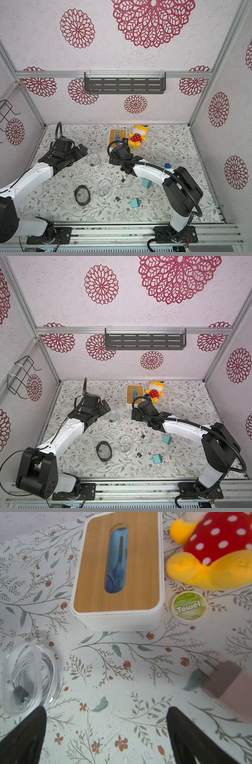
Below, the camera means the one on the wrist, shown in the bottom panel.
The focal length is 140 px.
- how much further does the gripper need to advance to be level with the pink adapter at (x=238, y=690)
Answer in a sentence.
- The forward offset of the pink adapter at (x=238, y=690) from the gripper's fingertips along the gripper's axis is 4.5 centimeters.
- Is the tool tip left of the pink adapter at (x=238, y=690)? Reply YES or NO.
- YES
